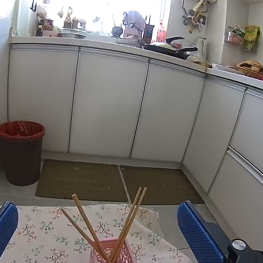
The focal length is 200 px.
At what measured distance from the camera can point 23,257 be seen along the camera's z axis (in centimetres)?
33.1

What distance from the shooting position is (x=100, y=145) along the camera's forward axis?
4.067 ft

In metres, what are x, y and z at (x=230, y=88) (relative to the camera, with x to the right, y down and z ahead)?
(0.555, -0.243, 0.980)

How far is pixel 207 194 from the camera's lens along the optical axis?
3.524 feet

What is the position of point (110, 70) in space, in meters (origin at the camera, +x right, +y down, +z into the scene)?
(-0.109, -0.346, 1.075)

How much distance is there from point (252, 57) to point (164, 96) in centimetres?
95.9

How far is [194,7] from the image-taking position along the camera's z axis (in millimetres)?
1457

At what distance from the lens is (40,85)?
1.010 meters

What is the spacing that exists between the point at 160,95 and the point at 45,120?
0.710 m

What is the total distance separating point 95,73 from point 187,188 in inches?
36.57

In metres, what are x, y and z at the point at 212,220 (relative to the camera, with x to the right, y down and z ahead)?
(0.490, 0.492, 0.992)

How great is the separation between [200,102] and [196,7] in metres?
0.938

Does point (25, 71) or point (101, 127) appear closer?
point (25, 71)

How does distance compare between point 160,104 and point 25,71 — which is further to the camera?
point 160,104

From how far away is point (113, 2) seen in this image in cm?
150.2

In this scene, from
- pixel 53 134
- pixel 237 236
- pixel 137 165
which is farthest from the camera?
pixel 137 165

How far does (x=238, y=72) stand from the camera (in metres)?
1.192

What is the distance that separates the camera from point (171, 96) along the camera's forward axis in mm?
1211

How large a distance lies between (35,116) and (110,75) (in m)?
0.499

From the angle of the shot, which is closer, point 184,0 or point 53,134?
point 53,134

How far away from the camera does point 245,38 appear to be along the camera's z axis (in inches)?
51.44

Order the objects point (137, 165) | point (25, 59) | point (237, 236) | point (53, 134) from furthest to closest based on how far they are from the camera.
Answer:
point (137, 165) > point (53, 134) > point (25, 59) > point (237, 236)

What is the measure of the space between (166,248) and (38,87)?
1.006m
